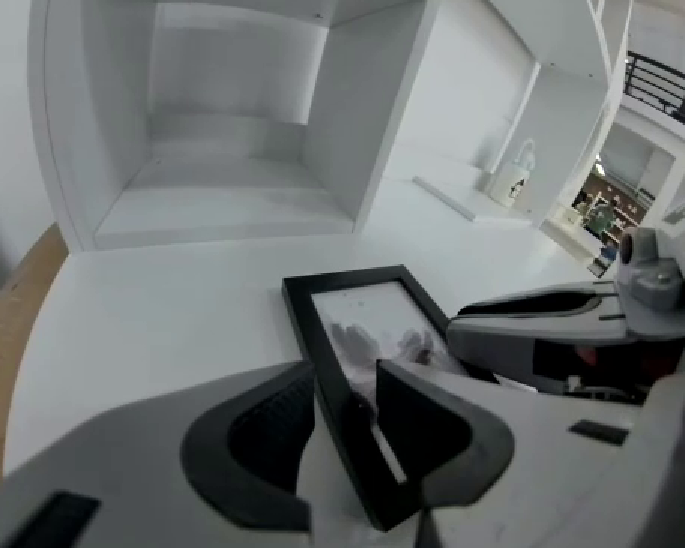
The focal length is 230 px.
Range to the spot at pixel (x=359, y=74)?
~0.193 metres.
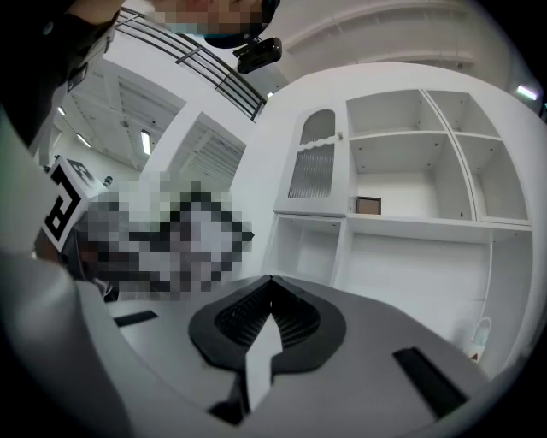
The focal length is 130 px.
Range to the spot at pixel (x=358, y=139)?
~0.403 metres.
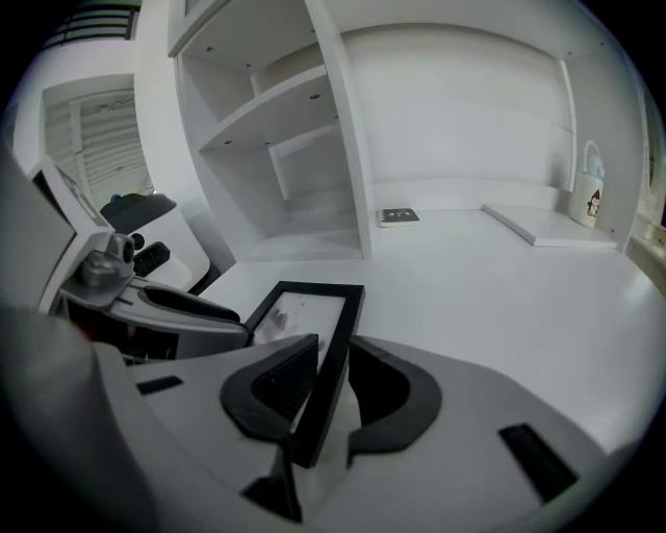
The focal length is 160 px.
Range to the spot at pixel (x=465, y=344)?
~0.096 metres.
